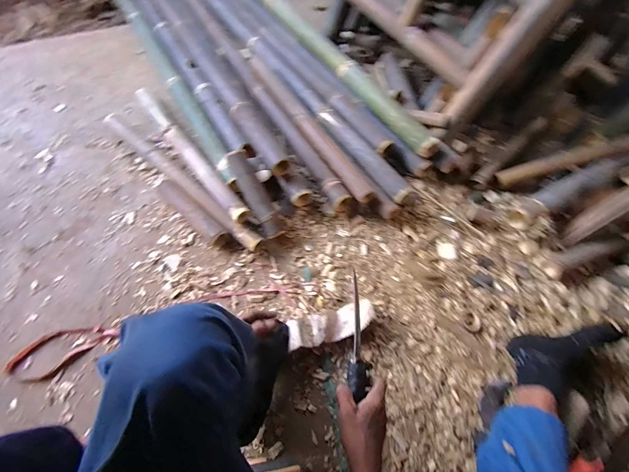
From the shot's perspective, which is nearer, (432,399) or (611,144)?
(432,399)

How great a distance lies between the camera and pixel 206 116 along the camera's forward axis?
37.46 inches

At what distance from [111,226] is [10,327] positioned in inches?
11.62

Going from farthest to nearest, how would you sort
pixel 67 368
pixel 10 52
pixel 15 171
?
pixel 10 52, pixel 15 171, pixel 67 368

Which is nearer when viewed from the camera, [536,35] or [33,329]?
[33,329]

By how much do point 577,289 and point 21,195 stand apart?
1508 millimetres

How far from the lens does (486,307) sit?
2.546ft

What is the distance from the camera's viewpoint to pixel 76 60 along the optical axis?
1.072m

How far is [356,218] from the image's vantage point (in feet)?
2.930

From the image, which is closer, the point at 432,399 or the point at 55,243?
the point at 432,399

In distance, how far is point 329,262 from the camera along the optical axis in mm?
822

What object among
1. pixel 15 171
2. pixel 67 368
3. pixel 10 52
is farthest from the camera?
pixel 10 52

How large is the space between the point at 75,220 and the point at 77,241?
0.212ft

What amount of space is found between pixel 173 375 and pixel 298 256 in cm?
59.0

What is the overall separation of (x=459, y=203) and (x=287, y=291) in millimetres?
580

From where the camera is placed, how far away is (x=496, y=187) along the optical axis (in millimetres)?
958

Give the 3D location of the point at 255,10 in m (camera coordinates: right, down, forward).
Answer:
(-0.243, -0.929, 1.260)

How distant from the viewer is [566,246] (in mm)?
847

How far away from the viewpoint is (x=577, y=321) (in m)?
0.760

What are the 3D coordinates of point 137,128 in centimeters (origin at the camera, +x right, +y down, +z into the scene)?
(-54.7, -33.2, 94.6)

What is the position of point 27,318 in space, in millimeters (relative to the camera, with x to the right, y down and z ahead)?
(-644, 185, 683)

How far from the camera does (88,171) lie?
88.5 cm

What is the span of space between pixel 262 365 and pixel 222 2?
1437 millimetres
